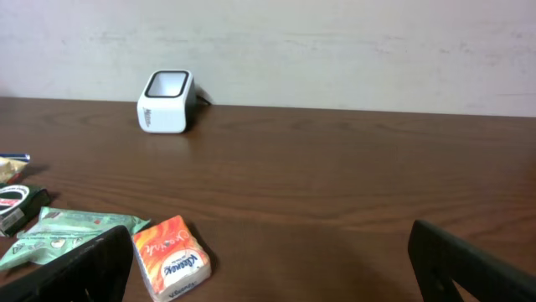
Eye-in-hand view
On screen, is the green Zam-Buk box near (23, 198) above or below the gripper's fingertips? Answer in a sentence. The green Zam-Buk box near (23, 198) appears above the gripper's fingertips in the image.
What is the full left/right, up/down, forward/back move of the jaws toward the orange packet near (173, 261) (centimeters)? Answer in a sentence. Travel 8.1 centimeters to the left, 11.7 centimeters down and 10.3 centimeters forward.
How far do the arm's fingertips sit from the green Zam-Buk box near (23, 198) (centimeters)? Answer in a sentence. I estimate 36.3 centimeters.
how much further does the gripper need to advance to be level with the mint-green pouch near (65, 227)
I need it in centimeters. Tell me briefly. Looks like 14.5 centimeters.
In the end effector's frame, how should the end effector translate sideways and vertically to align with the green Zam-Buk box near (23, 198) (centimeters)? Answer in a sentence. The alignment correction needed for the green Zam-Buk box near (23, 198) in the gripper frame is 28.7 centimeters to the left and 11.3 centimeters down.
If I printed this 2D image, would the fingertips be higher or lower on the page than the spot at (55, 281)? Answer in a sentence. In the 2D image, the fingertips appear higher than the spot at (55, 281).
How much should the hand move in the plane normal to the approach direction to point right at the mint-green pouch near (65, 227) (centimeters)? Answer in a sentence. To center the mint-green pouch near (65, 227) on the tool axis, the gripper moves 20.6 centimeters to the left and 11.6 centimeters down.
